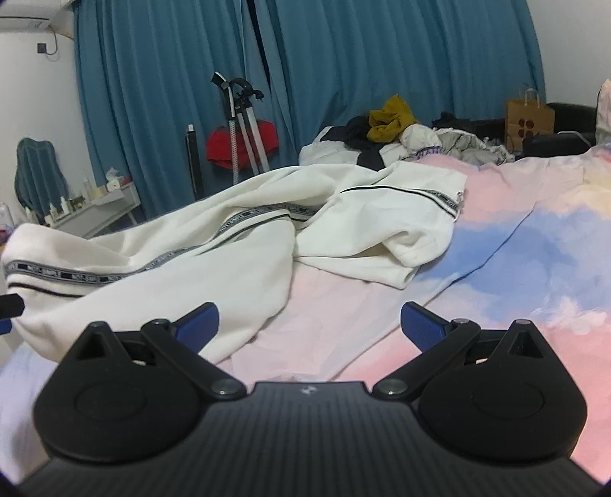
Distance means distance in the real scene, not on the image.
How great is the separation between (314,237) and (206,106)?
4.712 ft

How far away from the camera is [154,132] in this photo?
1.518 m

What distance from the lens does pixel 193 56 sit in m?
1.327

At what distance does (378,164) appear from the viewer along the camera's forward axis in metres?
1.087

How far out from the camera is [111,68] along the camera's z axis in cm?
130.8

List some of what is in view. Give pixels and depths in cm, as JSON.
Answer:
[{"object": "pastel duvet", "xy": [534, 245], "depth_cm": 32.5}]

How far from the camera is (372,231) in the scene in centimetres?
38.3

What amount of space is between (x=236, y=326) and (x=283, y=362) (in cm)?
7.0

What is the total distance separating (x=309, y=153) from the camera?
1.324 meters

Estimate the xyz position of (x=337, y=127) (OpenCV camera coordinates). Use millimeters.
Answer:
(141, -596, 1430)

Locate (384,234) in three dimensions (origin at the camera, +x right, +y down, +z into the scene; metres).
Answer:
(0.097, -0.007, 0.368)

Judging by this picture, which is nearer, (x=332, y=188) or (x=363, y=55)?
(x=332, y=188)

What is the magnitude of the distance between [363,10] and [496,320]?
5.480 ft

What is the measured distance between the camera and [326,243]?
0.415 metres

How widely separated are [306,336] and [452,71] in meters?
1.687

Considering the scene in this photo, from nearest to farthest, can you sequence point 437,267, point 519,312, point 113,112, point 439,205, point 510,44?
point 519,312 < point 437,267 < point 439,205 < point 510,44 < point 113,112

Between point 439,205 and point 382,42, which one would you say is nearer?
point 439,205

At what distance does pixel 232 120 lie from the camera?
1.293m
